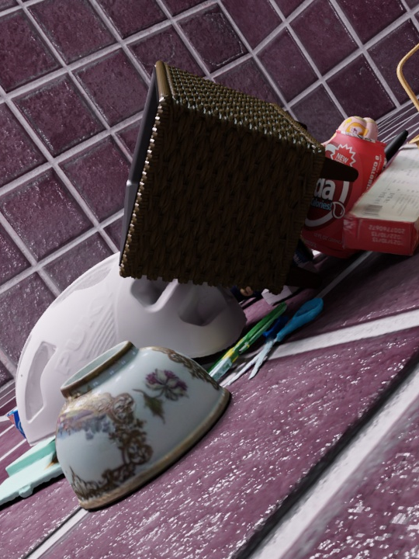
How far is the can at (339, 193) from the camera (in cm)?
85.5
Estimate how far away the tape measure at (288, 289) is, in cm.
90.1
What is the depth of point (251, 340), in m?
0.703
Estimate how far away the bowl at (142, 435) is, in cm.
62.8
